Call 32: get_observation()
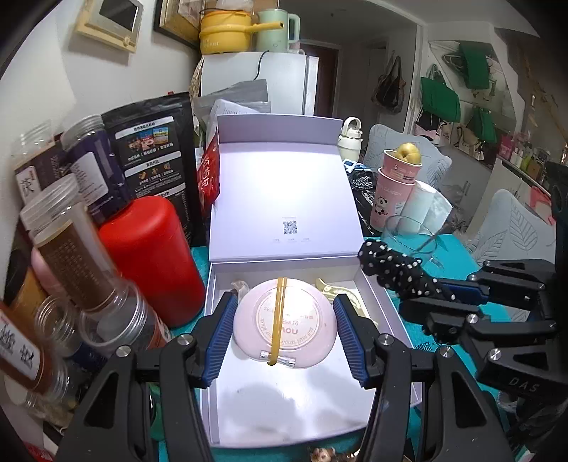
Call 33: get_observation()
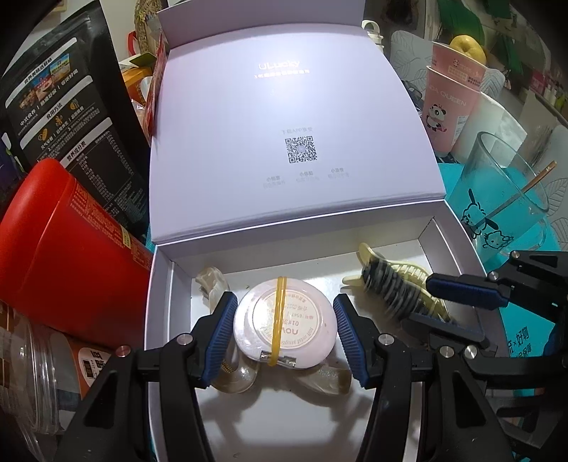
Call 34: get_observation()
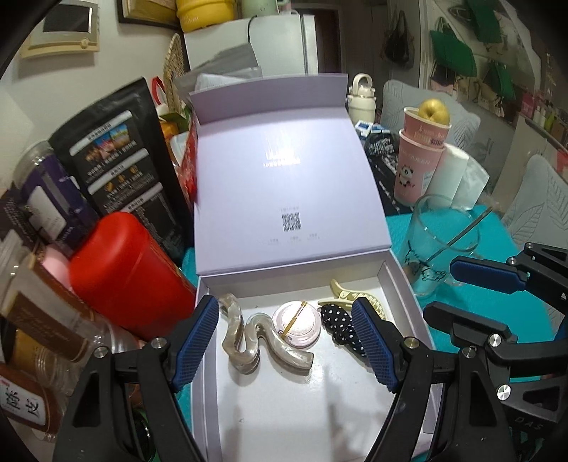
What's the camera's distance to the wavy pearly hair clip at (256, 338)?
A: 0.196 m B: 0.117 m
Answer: A
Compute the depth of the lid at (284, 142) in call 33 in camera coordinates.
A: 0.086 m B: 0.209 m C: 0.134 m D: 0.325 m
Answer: C
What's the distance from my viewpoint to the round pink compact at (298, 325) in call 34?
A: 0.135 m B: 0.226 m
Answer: B
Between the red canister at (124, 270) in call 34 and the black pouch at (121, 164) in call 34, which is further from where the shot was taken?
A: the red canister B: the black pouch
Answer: B
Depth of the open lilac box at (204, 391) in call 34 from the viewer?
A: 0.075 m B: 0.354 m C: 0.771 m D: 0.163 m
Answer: D
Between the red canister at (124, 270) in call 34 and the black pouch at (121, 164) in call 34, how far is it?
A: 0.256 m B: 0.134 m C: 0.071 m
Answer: B
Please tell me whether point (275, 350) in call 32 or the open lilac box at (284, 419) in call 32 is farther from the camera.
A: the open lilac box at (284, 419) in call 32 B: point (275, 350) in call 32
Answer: A
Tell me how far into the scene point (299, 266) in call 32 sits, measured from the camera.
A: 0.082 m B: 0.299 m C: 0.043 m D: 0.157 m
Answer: B
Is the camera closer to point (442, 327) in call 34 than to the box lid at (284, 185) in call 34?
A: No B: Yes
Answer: B
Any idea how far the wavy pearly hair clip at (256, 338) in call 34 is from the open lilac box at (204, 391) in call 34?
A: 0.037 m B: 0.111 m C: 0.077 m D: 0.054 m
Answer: C
